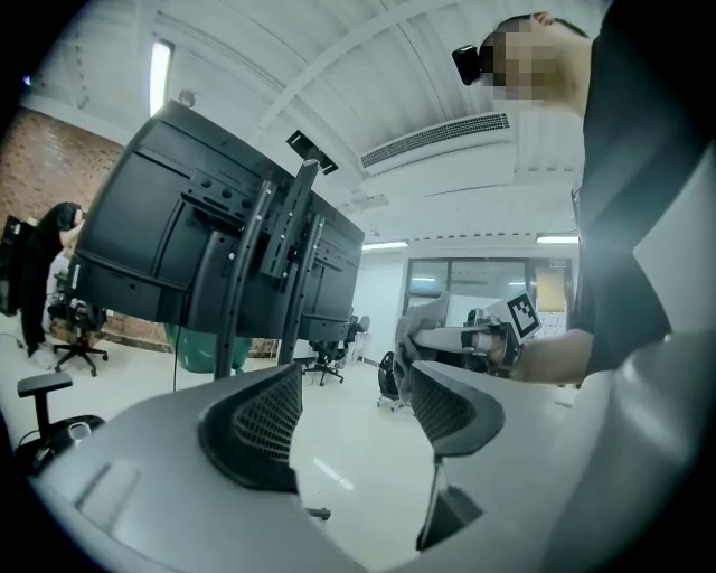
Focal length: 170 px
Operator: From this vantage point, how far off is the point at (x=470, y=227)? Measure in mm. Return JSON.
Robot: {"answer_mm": 2695}
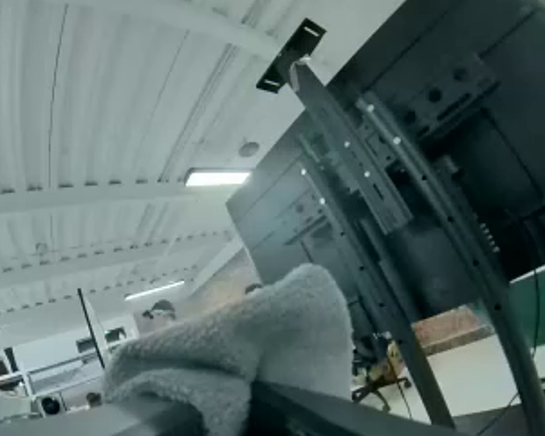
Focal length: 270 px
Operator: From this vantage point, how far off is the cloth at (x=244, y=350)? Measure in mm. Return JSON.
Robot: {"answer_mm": 91}
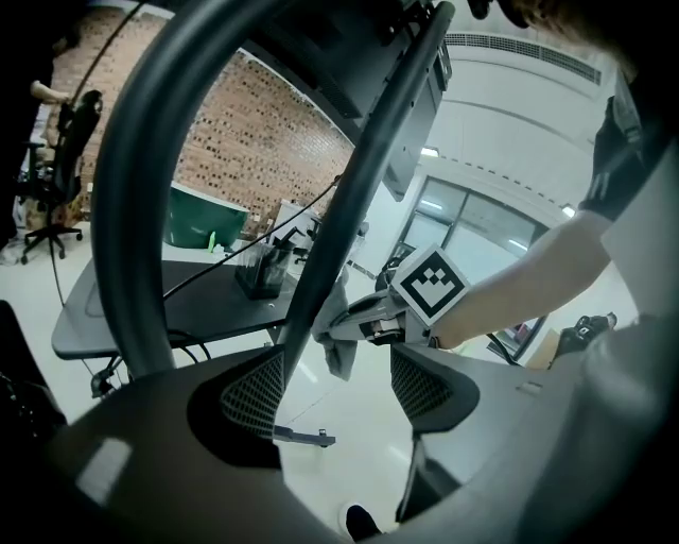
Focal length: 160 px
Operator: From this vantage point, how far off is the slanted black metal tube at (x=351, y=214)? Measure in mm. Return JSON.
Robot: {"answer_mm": 196}
